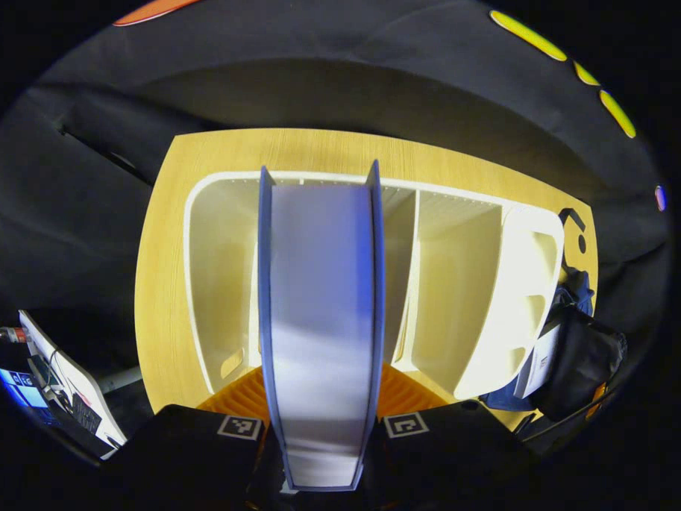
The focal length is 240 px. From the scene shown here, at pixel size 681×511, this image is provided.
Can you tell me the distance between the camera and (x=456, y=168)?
35.8cm

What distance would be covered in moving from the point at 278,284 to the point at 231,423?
65mm

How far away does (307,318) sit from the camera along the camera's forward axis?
86 millimetres

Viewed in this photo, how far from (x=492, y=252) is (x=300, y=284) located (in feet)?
0.581

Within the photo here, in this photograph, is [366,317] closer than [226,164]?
Yes

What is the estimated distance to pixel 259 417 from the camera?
0.072 meters

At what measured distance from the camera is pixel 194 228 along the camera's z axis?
0.159m

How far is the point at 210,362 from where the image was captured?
0.572 feet

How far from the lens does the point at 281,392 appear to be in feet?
0.262

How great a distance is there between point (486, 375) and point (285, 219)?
27.0 centimetres

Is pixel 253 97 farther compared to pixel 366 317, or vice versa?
pixel 253 97

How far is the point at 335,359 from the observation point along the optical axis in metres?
0.084

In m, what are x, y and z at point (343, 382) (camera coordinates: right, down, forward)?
(0.002, 0.058, 0.083)

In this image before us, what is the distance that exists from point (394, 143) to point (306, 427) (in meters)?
0.421

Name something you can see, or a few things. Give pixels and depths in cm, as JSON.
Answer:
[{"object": "book", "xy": [319, 315], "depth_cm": 8.6}, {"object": "bookshelf", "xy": [476, 286], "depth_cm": 20.0}]

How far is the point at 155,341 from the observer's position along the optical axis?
281 millimetres

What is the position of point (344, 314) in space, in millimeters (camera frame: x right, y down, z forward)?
(2, 25, 87)

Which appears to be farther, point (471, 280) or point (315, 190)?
point (471, 280)
